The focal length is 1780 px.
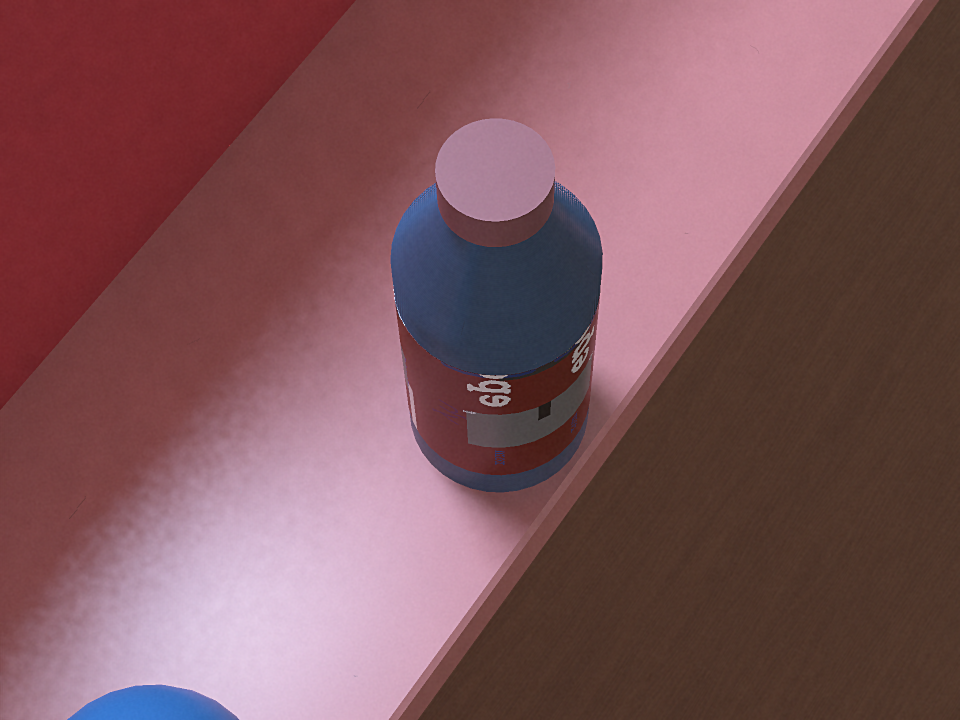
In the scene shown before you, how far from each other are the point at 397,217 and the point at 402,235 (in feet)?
0.424

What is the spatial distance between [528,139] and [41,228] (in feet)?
0.572

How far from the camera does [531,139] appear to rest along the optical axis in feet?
1.469

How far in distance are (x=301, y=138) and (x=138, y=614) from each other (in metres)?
0.178

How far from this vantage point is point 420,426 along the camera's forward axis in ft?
1.805

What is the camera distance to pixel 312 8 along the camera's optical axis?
62.2 centimetres

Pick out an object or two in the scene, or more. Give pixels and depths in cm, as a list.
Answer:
- bottle (497, 310): 46.5 cm

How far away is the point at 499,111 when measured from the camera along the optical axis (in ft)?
2.057

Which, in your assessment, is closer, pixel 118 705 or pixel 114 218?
pixel 118 705

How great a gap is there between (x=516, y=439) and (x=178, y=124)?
0.158m

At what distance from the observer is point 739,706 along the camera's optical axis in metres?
1.349

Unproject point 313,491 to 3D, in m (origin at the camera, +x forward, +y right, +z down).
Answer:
(0.566, -0.053, 0.042)

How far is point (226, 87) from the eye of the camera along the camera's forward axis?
59.8 cm

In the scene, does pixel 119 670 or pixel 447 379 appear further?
pixel 119 670

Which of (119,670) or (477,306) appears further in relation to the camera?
(119,670)

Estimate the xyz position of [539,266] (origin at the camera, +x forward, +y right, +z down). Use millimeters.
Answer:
(461, 15, -24)

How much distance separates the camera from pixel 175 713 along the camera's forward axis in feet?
1.565

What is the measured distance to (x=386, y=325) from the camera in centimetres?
59.1
